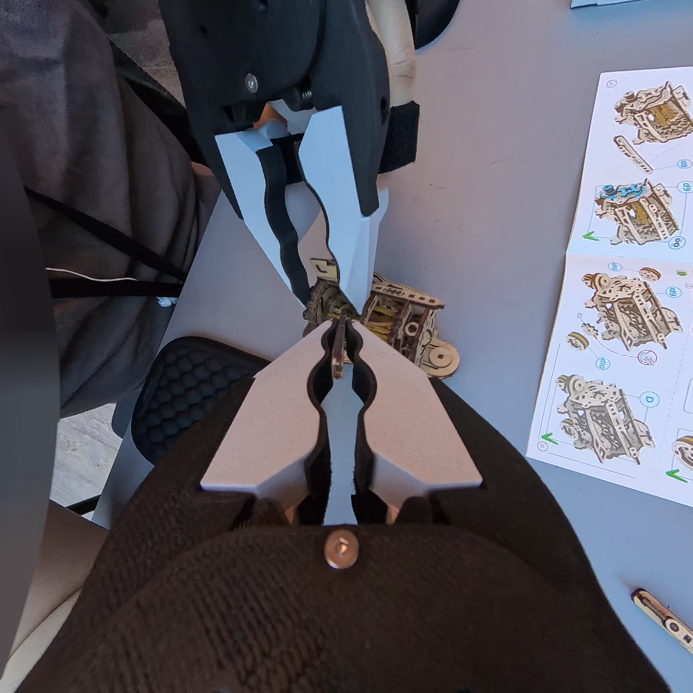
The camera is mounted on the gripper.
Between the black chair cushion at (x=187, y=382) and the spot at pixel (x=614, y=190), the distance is 15in.
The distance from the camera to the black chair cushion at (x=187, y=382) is 11in.
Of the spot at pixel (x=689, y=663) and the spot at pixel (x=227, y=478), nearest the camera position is the spot at pixel (x=227, y=478).
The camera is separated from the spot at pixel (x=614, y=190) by 8in.
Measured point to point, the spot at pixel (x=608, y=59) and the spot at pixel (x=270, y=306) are 14in apart.
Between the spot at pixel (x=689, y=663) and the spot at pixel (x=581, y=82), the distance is 16in.
